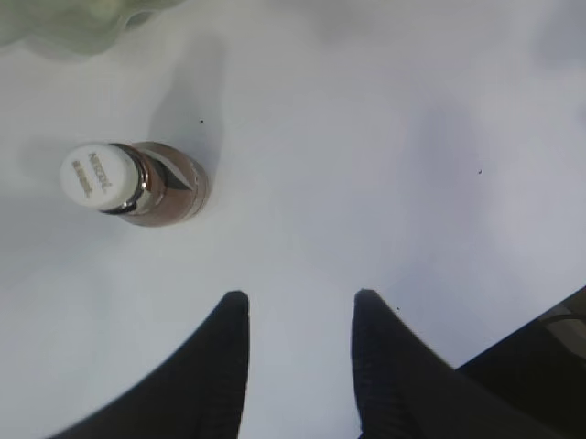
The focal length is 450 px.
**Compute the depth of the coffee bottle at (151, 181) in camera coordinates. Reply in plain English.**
The coffee bottle at (151, 181) sits about 24 centimetres away.

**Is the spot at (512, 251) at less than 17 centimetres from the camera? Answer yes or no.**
no

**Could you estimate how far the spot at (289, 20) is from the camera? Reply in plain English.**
Around 37 centimetres.

